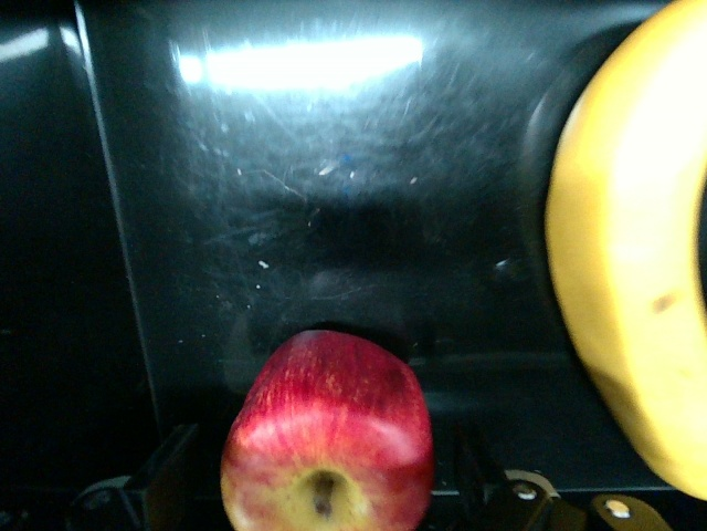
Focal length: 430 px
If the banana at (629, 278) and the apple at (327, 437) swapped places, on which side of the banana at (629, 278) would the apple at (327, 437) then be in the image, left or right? right
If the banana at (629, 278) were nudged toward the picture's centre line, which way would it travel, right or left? left
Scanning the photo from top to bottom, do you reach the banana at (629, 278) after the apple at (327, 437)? no
